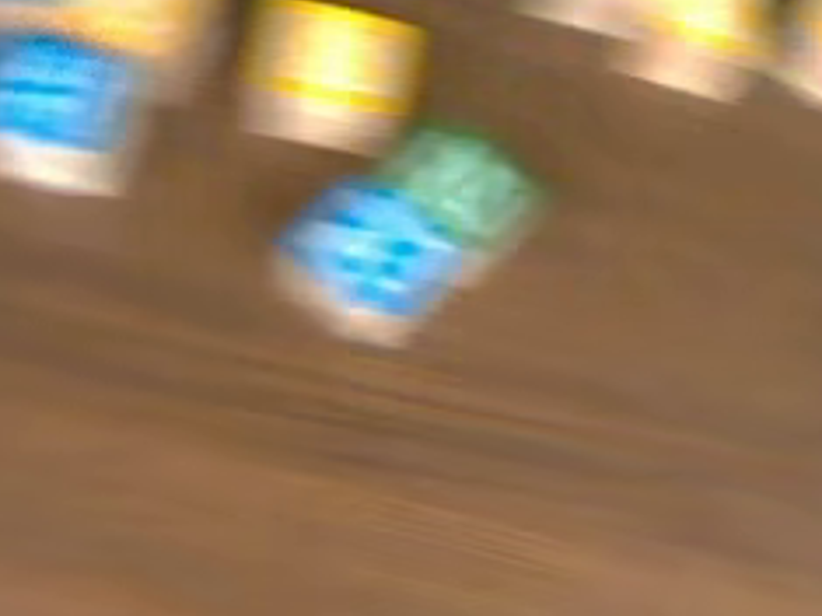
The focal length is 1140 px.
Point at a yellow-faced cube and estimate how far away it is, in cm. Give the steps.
Position in the image: (330, 75)
Opposite edges: (314, 145), (343, 8)
Size in pixels = √((343 - 314)² + (145 - 8)²) = 140 px
True size ≈ 4.1 cm
Distance = focal length × true size / size in pixels = 1140 × 4.1 / 140 = 33.4 cm
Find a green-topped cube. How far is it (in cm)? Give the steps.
Position in the image: (452, 166)
Opposite edges: (431, 219), (502, 151)
Size in pixels = √((502 - 431)² + (219 - 151)²) = 98 px
True size ≈ 2.8 cm
Distance = focal length × true size / size in pixels = 1140 × 2.8 / 98 = 32.6 cm
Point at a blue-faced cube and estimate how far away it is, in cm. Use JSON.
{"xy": [40, 106], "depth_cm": 30.0}
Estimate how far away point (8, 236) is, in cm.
31.8
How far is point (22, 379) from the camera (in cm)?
30.9
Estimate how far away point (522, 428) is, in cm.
34.1
